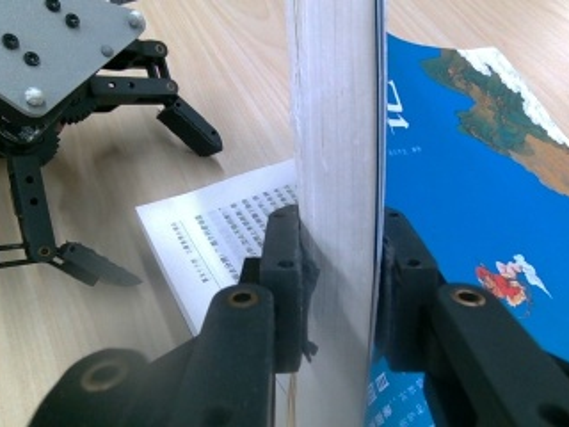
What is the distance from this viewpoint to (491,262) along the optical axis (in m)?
0.224

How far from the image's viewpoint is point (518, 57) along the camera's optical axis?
31.0 centimetres

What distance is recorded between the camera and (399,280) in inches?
2.98

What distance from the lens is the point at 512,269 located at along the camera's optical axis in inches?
8.75

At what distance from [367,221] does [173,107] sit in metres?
0.179

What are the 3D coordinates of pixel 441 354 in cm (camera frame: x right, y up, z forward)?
(2.9, -2.6, 6.9)

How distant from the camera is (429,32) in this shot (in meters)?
0.323

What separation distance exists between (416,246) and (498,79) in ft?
0.923

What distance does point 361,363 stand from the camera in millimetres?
90

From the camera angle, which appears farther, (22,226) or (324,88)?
(22,226)

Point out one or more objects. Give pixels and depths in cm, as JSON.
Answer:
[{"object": "printed page", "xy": [226, 221], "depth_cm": 23.9}, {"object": "blue cover", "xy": [473, 203], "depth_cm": 24.3}]

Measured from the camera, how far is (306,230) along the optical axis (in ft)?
0.298

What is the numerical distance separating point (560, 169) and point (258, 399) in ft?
0.952

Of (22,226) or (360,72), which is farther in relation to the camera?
(22,226)

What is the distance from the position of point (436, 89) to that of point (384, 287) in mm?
251

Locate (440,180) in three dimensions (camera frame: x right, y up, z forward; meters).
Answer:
(0.103, 0.022, 0.251)

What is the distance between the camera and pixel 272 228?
0.304ft

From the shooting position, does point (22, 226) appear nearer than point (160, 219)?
Yes
